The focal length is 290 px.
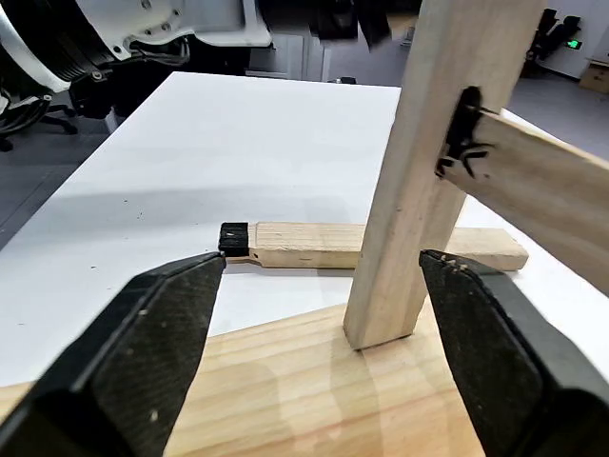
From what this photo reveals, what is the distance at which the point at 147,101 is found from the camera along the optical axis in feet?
1.637

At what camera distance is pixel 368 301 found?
0.485 ft

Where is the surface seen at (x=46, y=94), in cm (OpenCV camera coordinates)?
(-20.5, -11.5, 22.1)

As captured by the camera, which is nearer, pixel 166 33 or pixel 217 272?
pixel 217 272

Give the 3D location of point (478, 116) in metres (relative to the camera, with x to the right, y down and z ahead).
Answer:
(0.057, -0.043, 0.098)

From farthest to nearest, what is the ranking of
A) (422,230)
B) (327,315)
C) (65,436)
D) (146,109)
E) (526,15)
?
(146,109) > (327,315) > (422,230) > (526,15) > (65,436)

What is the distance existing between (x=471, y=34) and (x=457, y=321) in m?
0.087

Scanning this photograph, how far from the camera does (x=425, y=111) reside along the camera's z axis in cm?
10.0

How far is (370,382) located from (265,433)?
2.30 inches

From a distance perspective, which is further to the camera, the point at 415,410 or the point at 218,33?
the point at 218,33

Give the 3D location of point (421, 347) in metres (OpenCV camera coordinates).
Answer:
(0.066, 0.061, 0.170)

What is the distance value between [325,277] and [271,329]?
0.203ft

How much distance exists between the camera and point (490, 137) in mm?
97

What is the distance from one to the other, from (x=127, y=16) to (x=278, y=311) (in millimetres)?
222

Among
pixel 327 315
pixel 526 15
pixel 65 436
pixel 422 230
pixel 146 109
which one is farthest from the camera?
pixel 146 109

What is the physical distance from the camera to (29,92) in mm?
213

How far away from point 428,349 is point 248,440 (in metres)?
0.107

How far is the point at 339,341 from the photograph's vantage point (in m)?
0.173

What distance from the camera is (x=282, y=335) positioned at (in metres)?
0.173

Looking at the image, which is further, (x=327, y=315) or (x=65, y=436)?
(x=327, y=315)

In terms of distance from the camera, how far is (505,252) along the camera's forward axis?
0.751ft

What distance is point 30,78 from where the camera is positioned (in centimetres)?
20.7

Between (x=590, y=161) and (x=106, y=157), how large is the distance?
1.387 feet
